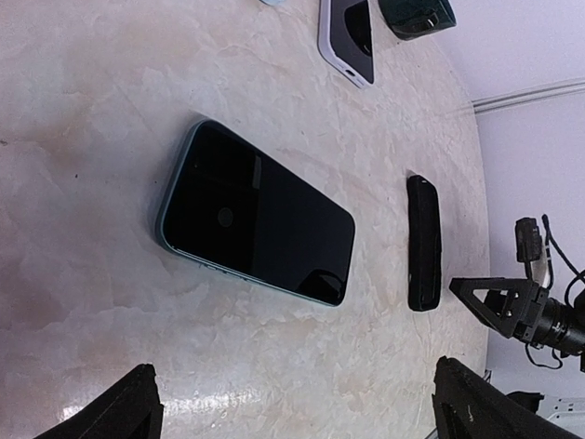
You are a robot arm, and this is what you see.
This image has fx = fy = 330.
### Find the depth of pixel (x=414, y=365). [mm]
331

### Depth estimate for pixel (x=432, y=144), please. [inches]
17.3

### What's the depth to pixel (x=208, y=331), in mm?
159

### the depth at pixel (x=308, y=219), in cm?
21.1

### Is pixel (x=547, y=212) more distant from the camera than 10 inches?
Yes

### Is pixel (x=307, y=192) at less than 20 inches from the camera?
Yes

